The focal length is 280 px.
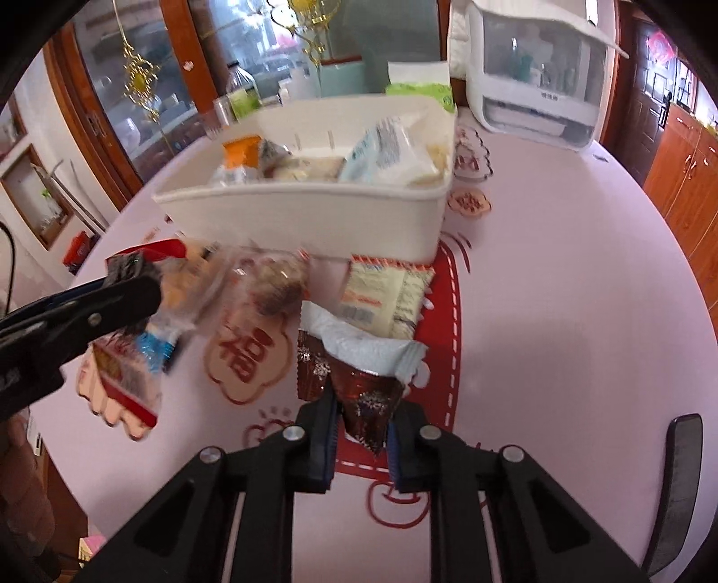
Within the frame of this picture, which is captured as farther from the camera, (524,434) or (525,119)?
(525,119)

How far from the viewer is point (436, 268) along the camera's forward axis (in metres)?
0.225

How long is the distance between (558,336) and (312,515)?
22.0 cm

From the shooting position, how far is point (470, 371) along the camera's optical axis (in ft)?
0.573

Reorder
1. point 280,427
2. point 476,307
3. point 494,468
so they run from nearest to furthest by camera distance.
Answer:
point 494,468 → point 280,427 → point 476,307

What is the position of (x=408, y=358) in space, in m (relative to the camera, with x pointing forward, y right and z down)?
(0.084, 0.015, 0.016)

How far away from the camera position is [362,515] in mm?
133

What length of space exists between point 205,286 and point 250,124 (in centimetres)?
30.4

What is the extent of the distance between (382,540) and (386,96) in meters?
0.450

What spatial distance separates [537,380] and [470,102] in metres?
0.519

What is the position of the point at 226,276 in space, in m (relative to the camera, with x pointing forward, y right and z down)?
(0.231, -0.123, -0.029)

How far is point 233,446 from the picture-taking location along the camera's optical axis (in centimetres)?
16.5

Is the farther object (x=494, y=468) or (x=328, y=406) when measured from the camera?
(x=328, y=406)

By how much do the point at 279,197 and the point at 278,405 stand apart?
0.150 meters

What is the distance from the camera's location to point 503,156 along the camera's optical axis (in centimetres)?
32.6

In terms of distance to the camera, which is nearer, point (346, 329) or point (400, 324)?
point (346, 329)

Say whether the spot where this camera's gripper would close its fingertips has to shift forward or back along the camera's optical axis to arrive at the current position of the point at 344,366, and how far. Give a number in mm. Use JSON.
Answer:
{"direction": "back", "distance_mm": 37}

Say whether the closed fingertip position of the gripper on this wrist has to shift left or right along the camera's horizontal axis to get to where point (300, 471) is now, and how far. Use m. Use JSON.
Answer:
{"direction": "left", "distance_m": 0.017}

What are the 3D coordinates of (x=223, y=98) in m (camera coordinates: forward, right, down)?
(0.469, -0.340, -0.524)

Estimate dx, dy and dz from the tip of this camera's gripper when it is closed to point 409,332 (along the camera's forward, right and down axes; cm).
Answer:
(5.4, 3.3, -2.1)

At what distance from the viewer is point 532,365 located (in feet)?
0.552

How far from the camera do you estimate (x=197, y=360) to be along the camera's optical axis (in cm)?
20.6

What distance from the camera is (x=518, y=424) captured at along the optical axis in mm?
149

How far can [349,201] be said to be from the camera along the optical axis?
0.172 m

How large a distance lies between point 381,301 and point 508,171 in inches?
11.19

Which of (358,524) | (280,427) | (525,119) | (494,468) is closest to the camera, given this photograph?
(494,468)

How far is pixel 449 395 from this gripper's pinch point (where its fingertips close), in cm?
7.3
